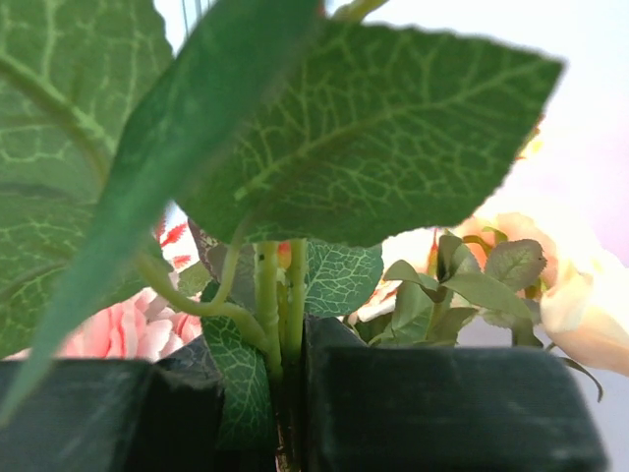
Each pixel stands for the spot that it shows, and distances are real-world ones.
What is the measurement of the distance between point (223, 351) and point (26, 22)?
6.6 cm

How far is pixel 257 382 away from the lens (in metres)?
0.076

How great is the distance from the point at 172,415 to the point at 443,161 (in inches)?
2.01

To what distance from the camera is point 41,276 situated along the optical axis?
8.4 cm

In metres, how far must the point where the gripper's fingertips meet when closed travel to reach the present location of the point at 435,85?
0.101

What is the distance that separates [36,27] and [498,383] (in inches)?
3.29

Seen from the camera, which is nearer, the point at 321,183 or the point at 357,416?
the point at 357,416

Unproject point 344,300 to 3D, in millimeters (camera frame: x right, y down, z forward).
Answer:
(8, 18, 116)

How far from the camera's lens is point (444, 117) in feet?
0.204

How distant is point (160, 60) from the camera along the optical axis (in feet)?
0.250

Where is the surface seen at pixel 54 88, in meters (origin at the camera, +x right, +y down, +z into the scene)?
(-0.046, -0.026, 0.073)

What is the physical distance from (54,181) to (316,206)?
52 mm

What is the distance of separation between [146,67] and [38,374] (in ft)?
0.200

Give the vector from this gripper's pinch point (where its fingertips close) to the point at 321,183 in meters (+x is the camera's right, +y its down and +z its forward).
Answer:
(0.010, -0.026, -0.075)

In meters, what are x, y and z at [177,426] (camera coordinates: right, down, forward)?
(-0.014, 0.019, 0.042)

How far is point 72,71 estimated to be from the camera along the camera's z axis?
0.240 ft

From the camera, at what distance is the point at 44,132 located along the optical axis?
76 millimetres

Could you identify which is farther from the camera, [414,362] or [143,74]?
[143,74]

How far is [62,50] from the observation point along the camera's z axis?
2.80 inches

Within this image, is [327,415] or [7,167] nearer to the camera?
[327,415]

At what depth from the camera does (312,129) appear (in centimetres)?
6.9

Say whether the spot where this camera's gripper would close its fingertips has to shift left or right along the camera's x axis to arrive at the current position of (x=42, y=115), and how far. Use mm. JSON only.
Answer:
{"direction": "left", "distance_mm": 40}

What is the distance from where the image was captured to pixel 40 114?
0.243 feet
